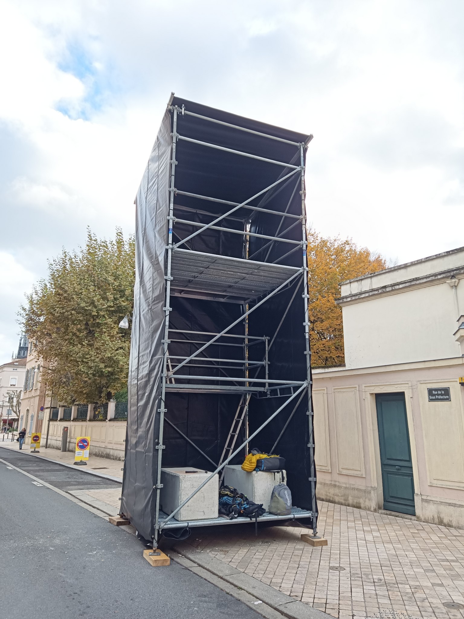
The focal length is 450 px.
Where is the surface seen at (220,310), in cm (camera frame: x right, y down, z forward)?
(-25, 2, 923)

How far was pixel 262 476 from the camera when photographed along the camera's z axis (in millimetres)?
6887

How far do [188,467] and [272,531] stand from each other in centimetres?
192

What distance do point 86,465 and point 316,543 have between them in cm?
1468

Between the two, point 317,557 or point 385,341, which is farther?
point 385,341

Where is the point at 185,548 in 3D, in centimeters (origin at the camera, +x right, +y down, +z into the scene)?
(-64, 326, 608)

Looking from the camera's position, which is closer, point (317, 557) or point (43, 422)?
point (317, 557)

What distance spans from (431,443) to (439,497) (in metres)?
0.88

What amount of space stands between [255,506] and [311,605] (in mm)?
2193

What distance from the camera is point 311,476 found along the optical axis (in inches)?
260

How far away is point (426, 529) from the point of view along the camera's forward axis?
724cm

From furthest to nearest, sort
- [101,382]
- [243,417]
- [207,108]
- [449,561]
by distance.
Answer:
[101,382] > [243,417] > [207,108] > [449,561]

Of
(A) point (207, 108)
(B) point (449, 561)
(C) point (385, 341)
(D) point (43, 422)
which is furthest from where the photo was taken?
(D) point (43, 422)

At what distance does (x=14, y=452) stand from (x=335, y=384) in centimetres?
2551

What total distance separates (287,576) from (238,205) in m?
5.39

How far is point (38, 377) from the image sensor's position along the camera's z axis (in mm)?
39969

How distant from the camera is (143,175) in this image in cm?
900

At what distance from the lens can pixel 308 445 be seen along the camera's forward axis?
266 inches

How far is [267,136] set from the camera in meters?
7.48

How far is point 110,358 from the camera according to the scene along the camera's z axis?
20312 mm

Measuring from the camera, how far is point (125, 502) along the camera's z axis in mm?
7488

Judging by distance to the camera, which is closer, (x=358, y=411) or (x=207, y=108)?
(x=207, y=108)

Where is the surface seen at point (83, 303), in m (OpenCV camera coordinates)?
(-6.90, -0.27, 20.78)
